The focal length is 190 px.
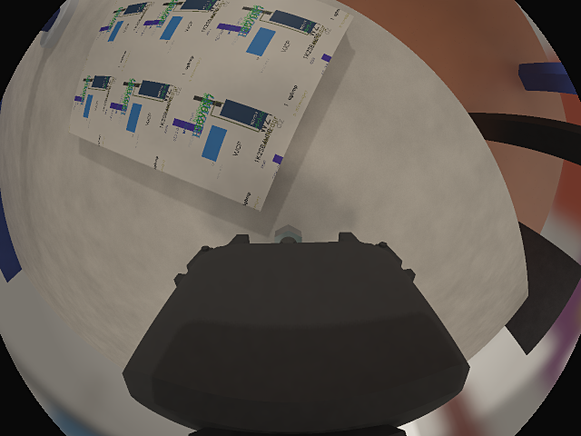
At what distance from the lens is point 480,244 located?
6.35 inches

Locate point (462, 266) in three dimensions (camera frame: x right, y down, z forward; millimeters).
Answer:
(217, 61, 172)

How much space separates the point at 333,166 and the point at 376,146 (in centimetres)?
3.5

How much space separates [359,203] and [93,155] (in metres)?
0.248

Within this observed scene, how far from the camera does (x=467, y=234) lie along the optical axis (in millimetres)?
154

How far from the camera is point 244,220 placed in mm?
141

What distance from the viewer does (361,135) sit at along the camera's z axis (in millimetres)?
119

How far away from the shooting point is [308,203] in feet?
0.448

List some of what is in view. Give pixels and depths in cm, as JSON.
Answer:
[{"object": "book", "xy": [206, 86], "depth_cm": 8.9}, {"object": "nut", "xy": [288, 232], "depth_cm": 13.4}]

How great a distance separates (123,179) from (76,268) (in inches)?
9.05

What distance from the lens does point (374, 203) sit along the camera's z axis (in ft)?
0.452

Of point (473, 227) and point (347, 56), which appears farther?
point (473, 227)

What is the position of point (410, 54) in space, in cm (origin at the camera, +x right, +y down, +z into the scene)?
(9.2, -12.5, 9.1)

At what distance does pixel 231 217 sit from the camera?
0.458ft

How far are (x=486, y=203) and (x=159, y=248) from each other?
34.5cm

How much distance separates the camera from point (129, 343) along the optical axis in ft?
0.787

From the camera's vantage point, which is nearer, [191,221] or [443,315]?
[191,221]

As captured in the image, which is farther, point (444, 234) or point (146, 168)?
point (444, 234)
